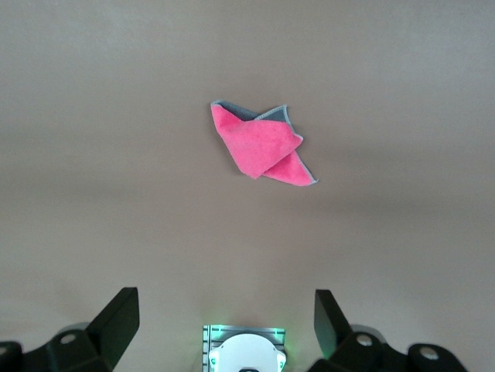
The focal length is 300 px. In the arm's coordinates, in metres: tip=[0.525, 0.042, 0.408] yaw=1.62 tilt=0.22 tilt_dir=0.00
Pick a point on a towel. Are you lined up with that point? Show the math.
Towel: at (261, 142)
Where the gripper would land: (242, 150)
Offset right in the picture ≈ 0.033 m
Offset up in the picture ≈ 0.015 m
Picture right, in the arm's axes = (cos(yaw), sin(yaw)) = (cos(1.62), sin(1.62)) = (-0.049, 0.999)
Picture up, in the arm's axes = (-sin(yaw), cos(yaw)) = (-0.999, -0.049)
Move = offset right × picture right + offset up × picture up = 0.033 × (-0.049, 0.999) + 0.015 × (-0.999, -0.049) = (-0.017, 0.032) m
New position = tip + move = (0.525, 0.042) + (-0.017, 0.032) = (0.508, 0.074) m
Distance to move = √((-0.017)² + 0.032²) = 0.036 m
Lined up (within 0.02 m)? 0.036 ≥ 0.02, so no
